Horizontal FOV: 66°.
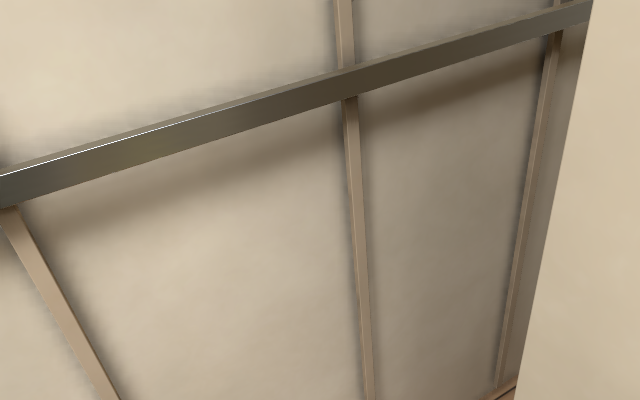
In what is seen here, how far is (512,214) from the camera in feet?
3.945

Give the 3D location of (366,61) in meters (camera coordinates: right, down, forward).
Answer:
(0.070, -0.207, 0.743)

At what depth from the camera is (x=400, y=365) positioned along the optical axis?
4.156 feet

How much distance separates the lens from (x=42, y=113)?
600 mm

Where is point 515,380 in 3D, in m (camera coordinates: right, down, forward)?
(0.646, 0.597, 1.640)

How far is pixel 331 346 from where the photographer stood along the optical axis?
1.089 meters

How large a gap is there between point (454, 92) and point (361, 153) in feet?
0.709

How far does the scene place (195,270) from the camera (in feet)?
2.679

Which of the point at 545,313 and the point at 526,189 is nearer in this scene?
the point at 545,313

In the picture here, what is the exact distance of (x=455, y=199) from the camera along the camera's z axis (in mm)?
1067

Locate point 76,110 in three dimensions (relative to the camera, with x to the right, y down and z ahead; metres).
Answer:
(-0.303, -0.111, 0.617)

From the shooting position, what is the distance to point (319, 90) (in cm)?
70.5

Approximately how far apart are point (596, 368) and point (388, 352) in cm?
86.6

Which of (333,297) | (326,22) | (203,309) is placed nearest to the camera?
(326,22)

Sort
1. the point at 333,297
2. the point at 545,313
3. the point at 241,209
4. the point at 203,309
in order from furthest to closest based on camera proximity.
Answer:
the point at 333,297 > the point at 203,309 > the point at 241,209 > the point at 545,313

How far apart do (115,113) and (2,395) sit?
1.546 feet

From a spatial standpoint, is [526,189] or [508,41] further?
[526,189]

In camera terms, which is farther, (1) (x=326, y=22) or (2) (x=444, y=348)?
(2) (x=444, y=348)

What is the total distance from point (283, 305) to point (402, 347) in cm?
42.3

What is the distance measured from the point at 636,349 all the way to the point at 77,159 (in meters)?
0.580

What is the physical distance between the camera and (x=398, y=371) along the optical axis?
127.5cm

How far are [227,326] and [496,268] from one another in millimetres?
729

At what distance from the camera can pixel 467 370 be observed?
4.802 ft
